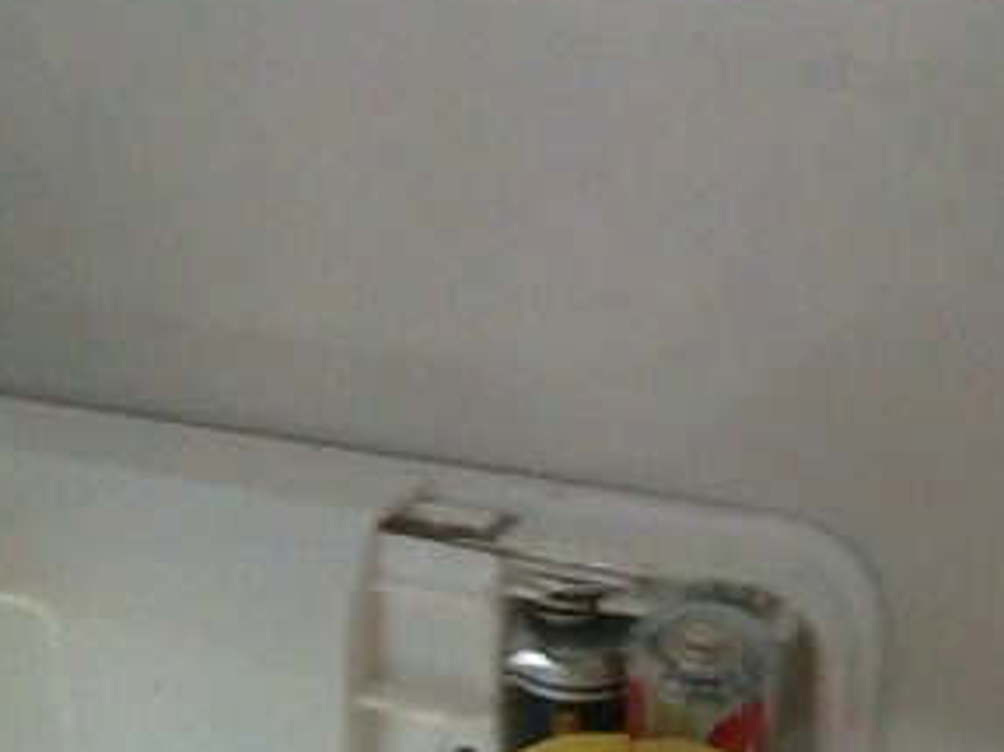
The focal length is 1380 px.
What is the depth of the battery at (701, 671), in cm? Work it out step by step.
Real span ≈ 1.1 cm
Endpoints: (627, 656), (778, 687)
Span in pixels = √((778 - 627)² + (687 - 656)²) = 154 px
Distance = focal length · real span / span in pixels = 1380 · 1.1 / 154 = 9.9 cm
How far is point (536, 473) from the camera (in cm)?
11.1
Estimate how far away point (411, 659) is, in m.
0.10
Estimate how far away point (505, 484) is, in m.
0.11
